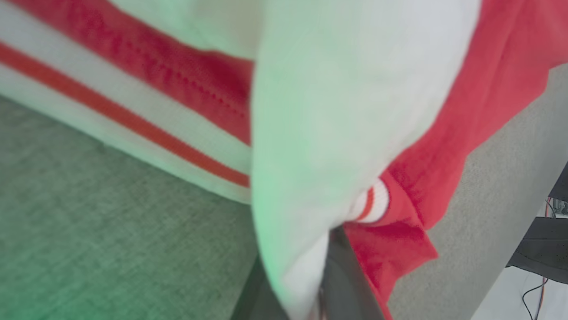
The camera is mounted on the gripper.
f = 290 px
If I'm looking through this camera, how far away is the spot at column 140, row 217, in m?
Approximately 0.073 meters.
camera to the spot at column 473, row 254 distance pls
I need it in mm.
It's roughly 187 millimeters from the lens.
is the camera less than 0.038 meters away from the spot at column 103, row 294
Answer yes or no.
No.
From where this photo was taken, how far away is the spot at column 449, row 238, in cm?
Estimated at 16.3 centimeters.
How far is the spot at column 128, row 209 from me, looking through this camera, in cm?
Approximately 7.2 centimeters.
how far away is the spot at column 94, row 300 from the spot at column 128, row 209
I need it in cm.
They're about 2.3 centimeters apart.
